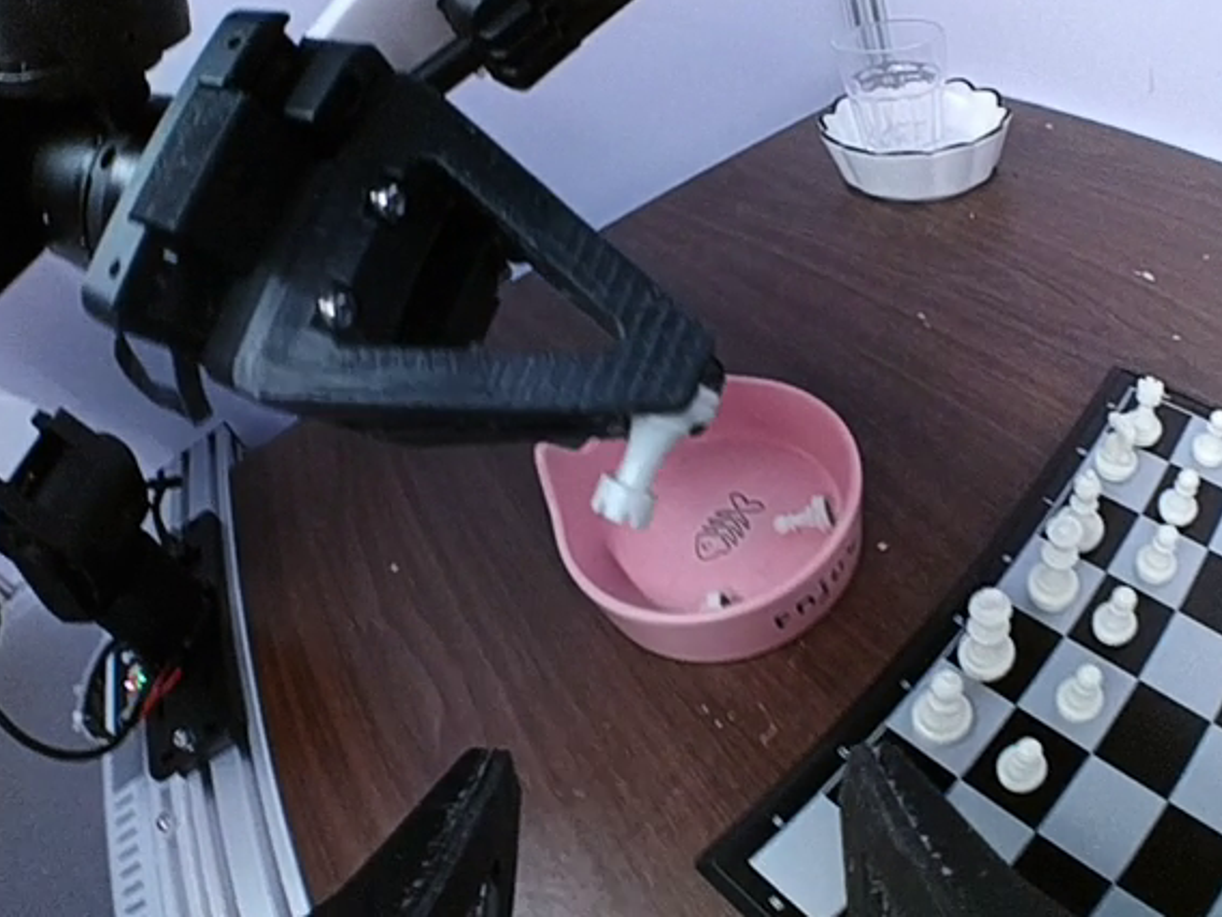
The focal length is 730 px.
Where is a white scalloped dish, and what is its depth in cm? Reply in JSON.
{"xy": [908, 117], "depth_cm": 48.0}
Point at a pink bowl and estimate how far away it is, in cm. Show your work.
Pixel: (728, 569)
Edge pixels: (570, 578), (863, 477)
Size in pixels = √((863 − 570)² + (578 − 477)²) = 310 px
Real size ≈ 11.9 cm
Distance = focal length × real size / size in pixels = 730 × 11.9 / 310 = 28.0 cm
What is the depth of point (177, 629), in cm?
33.0
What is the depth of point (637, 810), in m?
0.24
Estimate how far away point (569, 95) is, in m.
0.56
